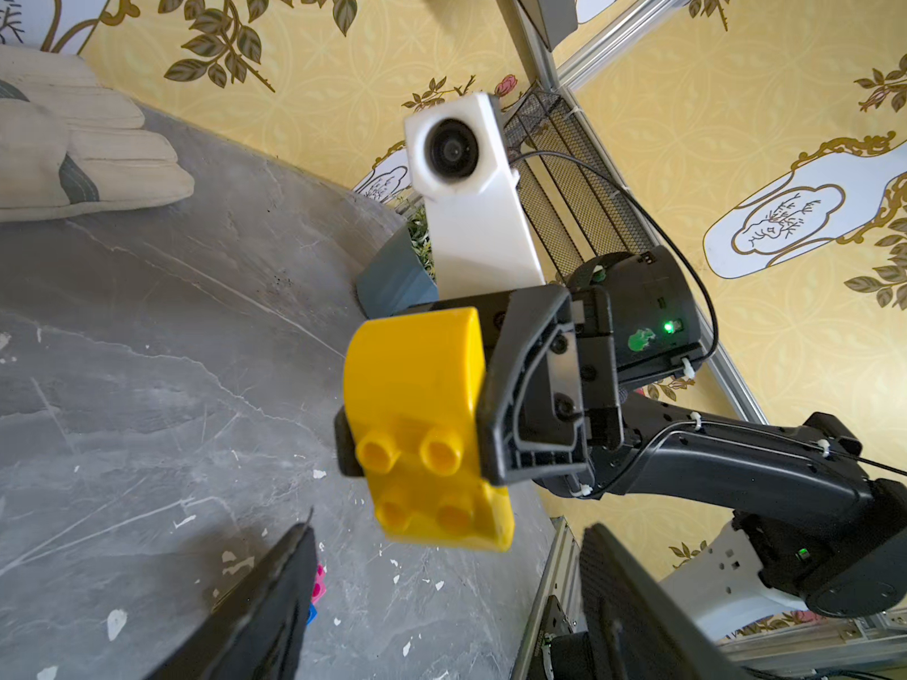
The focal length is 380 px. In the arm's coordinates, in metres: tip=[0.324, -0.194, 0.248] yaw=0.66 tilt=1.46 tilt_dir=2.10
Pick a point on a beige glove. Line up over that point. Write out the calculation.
Beige glove: at (12, 152)
Going straight down, the gripper lands at: (442, 543)
Offset right in the image ≈ -0.215 m
Offset up in the image ≈ 0.233 m
Image right, in the arm's axes = (cos(yaw), sin(yaw)) = (cos(0.66), sin(0.66)) = (0.790, 0.613)
Image up, in the arm's axes = (-sin(yaw), cos(yaw)) = (-0.613, 0.790)
Move = offset right · image right + offset up · image up = -0.215 · (0.790, 0.613) + 0.233 · (-0.613, 0.790) = (-0.313, 0.052) m
Target = tip + move = (0.324, -0.194) + (-0.313, 0.052) = (0.011, -0.142) m
Length of the move = √((-0.313)² + 0.052²) = 0.317 m
Lined up before moving (within 0.02 m)? 0.317 ≥ 0.02, so no
